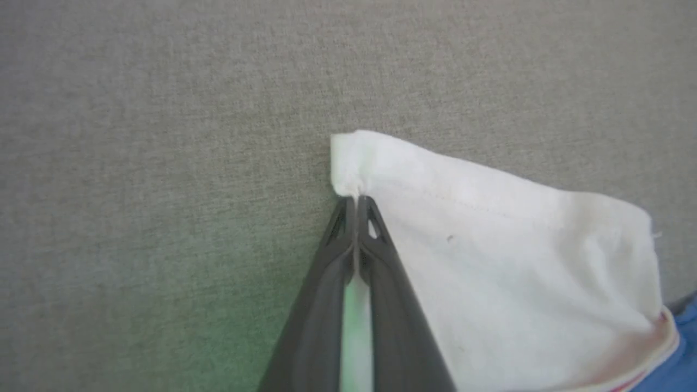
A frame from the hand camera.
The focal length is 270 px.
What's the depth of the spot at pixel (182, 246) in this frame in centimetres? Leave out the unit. 8.6
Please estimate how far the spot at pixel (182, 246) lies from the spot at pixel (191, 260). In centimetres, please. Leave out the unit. 0.5
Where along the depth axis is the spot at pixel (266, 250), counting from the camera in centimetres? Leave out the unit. 8.9
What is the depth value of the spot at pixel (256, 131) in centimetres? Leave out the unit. 9.5
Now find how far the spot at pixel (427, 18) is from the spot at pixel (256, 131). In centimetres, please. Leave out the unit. 8.8
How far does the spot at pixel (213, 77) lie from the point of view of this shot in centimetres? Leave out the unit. 9.6
